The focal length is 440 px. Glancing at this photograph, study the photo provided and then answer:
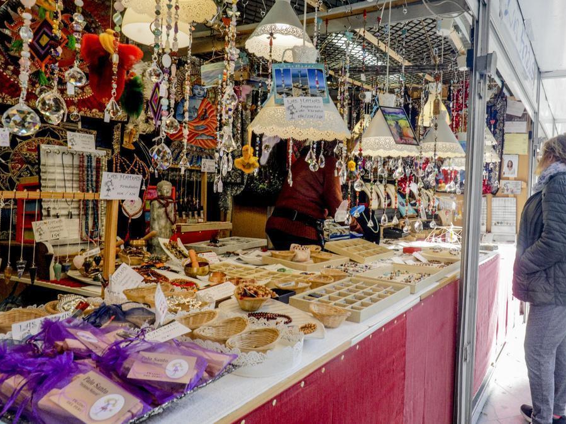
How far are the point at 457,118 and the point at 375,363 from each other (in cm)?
320

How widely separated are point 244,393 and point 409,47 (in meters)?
4.35

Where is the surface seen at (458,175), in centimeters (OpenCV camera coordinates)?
(188, -39, 462)

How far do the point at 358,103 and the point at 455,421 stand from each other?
3.18 meters

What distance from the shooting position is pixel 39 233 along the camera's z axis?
173cm

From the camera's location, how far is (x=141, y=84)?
2.35m

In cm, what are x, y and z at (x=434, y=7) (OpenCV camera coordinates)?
(88, -118, 250)

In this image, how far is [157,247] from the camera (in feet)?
9.45

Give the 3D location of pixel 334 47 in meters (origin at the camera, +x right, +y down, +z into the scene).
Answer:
(0.52, -1.65, 4.40)

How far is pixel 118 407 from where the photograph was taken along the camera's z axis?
2.68 ft

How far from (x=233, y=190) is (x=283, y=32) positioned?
2.82 meters

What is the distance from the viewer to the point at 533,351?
8.15 ft

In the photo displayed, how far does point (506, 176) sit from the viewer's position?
18.8 ft

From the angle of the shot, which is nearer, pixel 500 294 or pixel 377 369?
pixel 377 369

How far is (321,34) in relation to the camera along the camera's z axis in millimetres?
3549

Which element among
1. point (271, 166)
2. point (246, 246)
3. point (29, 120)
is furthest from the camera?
point (271, 166)

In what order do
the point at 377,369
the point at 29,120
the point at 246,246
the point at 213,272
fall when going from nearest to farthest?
the point at 29,120 < the point at 377,369 < the point at 213,272 < the point at 246,246

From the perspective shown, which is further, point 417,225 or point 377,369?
point 417,225

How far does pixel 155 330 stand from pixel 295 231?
7.59 ft

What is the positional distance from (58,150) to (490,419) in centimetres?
335

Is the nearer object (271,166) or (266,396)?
(266,396)

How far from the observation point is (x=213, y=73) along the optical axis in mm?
2668

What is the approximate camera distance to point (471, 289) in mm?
2446
